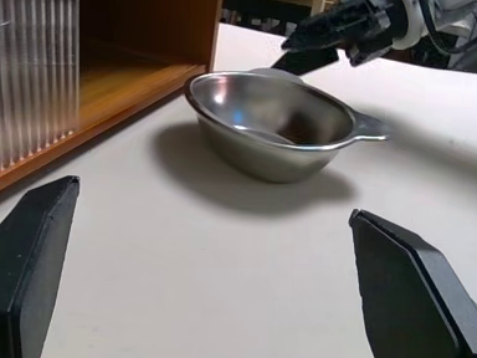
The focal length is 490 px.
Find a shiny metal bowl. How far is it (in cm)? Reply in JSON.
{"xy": [273, 126], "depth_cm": 41.6}
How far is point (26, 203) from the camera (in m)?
0.090
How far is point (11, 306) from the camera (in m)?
0.067
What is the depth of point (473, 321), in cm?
7.4
